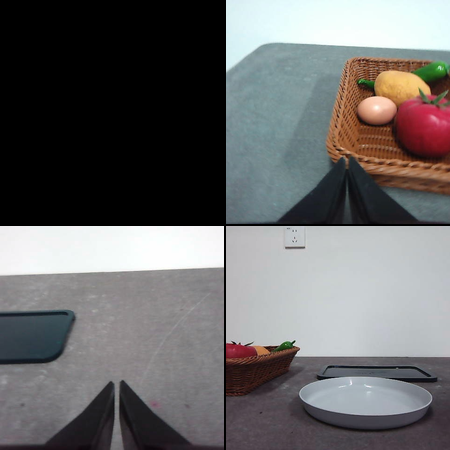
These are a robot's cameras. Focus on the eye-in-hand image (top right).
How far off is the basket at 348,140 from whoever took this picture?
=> The depth is 26 cm.
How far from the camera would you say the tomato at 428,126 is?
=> 23 cm, roughly.
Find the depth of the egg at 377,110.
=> Roughly 30 cm from the viewpoint.
